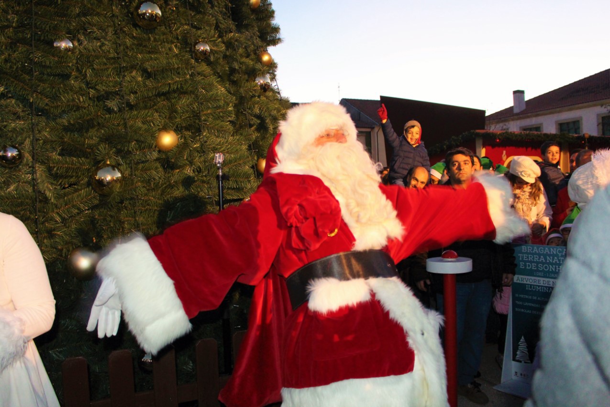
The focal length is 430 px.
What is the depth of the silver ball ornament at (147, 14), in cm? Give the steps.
Edges: (133, 15), (161, 14)
True size ≈ 22.0 cm
Size in pixels = √((161 − 133)² + (15 − 14)²) = 28 px
Distance = focal length × true size ÷ size in pixels = 430 × 22.0 ÷ 28 = 337.9 cm
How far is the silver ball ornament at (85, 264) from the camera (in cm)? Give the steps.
Edges: (83, 248), (83, 280)
True size ≈ 21.9 cm
Size in pixels = 280 − 248 = 32 px
Distance = focal length × true size ÷ size in pixels = 430 × 21.9 ÷ 32 = 294.3 cm
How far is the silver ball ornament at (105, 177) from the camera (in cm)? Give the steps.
Edges: (106, 163), (106, 194)
True size ≈ 22.2 cm
Size in pixels = 194 − 163 = 31 px
Distance = focal length × true size ÷ size in pixels = 430 × 22.2 ÷ 31 = 307.9 cm
